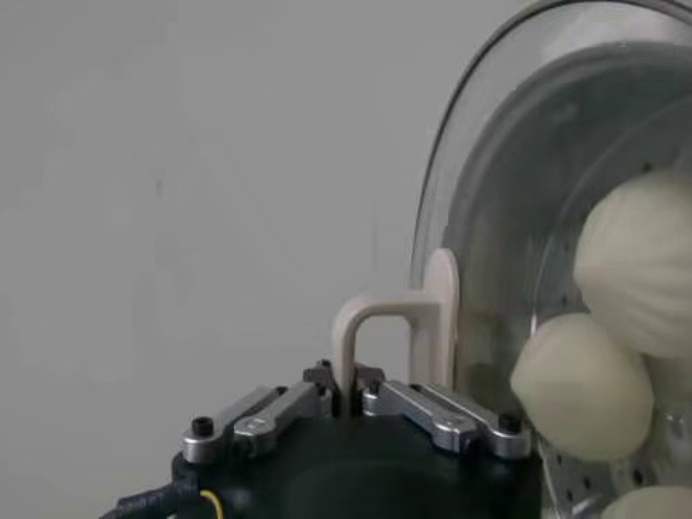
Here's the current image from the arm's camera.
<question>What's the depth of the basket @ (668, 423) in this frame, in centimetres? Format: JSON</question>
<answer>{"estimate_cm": 24}</answer>
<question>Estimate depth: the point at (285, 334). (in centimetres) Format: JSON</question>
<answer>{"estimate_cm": 48}</answer>
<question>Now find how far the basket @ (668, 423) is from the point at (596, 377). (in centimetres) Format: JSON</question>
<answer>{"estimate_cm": 4}</answer>
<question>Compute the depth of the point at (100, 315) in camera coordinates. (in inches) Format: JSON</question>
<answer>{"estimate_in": 18}</answer>
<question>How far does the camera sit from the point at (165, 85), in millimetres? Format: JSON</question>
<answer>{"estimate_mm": 451}</answer>
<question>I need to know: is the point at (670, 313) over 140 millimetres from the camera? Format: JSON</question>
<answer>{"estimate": true}</answer>
